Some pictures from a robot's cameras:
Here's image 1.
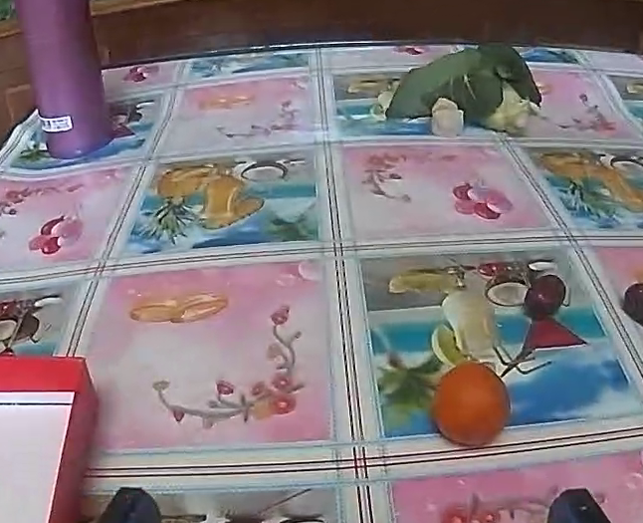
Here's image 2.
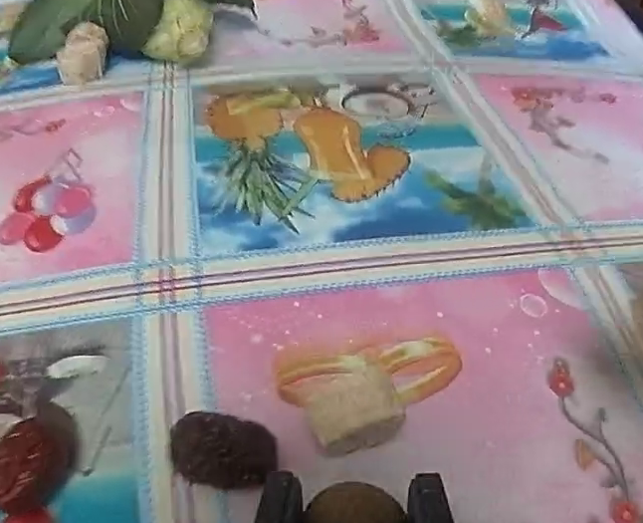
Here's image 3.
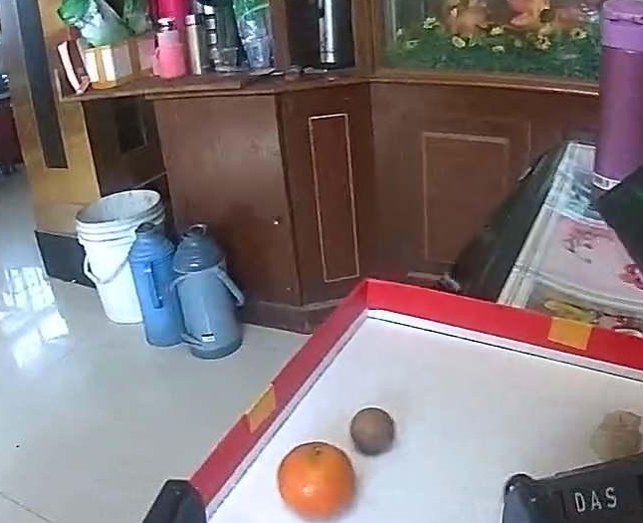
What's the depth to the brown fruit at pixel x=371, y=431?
About 11.1 inches.

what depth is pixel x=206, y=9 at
About 68.3 inches.

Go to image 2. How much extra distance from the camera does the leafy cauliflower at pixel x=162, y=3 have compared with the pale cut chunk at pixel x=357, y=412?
About 4.9 inches.

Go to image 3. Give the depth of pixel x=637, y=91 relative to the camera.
About 20.4 inches.

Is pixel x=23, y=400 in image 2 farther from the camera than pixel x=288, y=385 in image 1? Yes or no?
No.

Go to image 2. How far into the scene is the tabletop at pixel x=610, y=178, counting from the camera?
About 9.8 inches.

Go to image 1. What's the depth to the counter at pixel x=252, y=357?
About 11.4 inches.

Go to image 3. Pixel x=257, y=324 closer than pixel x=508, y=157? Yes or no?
No.

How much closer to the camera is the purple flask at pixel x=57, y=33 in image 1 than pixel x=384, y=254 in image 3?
51.6 inches.

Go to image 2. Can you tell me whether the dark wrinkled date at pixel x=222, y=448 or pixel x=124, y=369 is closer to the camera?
The dark wrinkled date at pixel x=222, y=448.

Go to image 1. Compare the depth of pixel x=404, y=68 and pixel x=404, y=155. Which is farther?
Pixel x=404, y=68.

